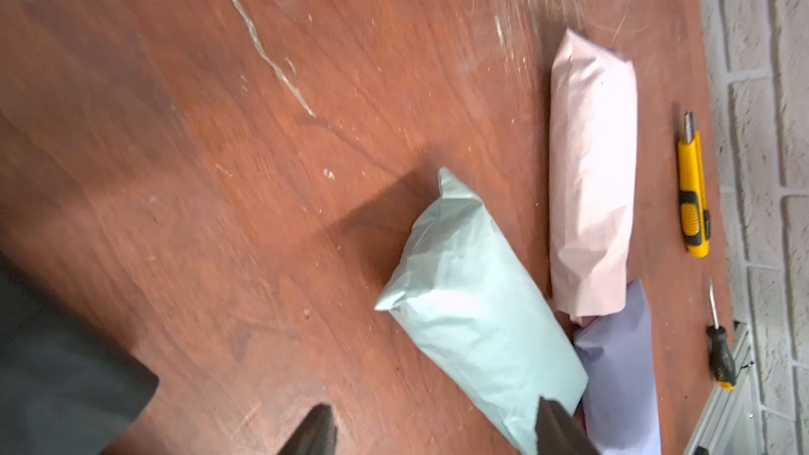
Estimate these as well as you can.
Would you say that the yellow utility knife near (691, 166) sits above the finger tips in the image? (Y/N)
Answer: Y
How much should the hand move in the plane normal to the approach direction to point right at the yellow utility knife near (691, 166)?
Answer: right by 0.266 m and down by 0.071 m
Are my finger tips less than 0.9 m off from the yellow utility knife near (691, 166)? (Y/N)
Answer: Y
